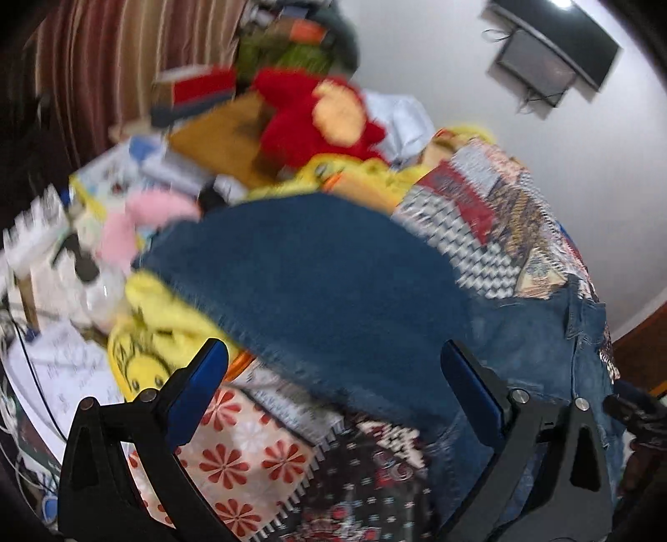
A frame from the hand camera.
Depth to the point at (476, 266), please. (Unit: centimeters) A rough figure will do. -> 34
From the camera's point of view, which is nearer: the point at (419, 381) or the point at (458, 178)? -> point at (419, 381)
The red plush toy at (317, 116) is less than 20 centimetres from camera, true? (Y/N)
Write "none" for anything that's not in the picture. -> N
